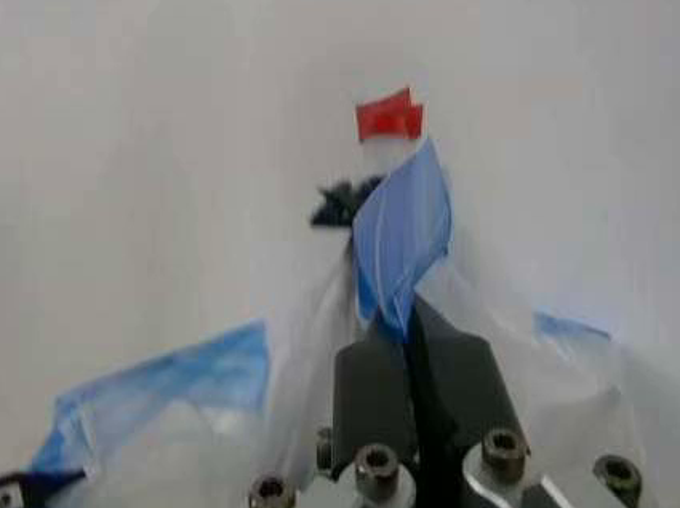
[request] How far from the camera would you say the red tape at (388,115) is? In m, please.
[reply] 0.446
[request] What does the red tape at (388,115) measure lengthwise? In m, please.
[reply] 0.061
